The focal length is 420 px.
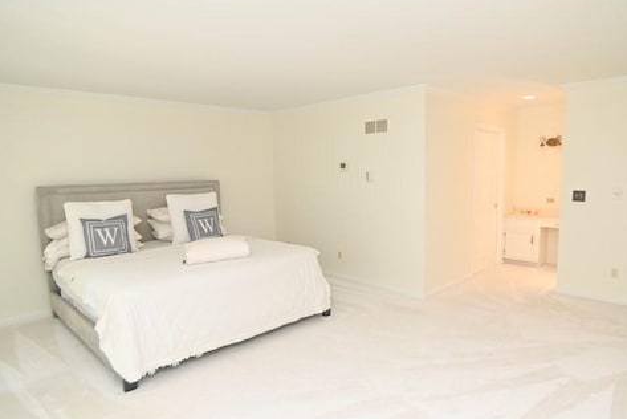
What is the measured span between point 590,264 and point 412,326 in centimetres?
214

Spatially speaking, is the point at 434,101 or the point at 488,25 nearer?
the point at 488,25

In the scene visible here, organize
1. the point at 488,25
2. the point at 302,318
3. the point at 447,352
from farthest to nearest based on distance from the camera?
the point at 302,318
the point at 447,352
the point at 488,25

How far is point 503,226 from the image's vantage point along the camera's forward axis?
577 cm

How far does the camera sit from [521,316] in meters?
3.79

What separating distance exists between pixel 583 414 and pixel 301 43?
2.83m

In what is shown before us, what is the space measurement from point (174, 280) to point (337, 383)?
1360 millimetres

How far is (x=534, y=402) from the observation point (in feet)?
7.80

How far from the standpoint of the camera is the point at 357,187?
4947 mm

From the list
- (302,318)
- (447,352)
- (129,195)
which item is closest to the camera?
(447,352)

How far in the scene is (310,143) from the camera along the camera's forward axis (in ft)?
17.9

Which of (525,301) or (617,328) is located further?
(525,301)

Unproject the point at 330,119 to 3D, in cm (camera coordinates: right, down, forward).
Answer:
(22, -109, 517)

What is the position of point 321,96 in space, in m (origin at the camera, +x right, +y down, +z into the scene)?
(0.10, -1.26, 4.73)

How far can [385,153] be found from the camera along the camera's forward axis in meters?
4.59

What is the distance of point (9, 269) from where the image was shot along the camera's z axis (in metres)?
4.08

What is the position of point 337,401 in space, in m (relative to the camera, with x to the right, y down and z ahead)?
(0.15, 1.17, 2.51)

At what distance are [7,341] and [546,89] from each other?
569 cm

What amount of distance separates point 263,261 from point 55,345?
1831 millimetres

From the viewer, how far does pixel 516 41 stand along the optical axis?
9.13ft

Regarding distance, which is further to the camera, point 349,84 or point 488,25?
point 349,84

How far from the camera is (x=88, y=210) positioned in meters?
4.04

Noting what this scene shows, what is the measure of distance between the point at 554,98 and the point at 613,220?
5.69 feet
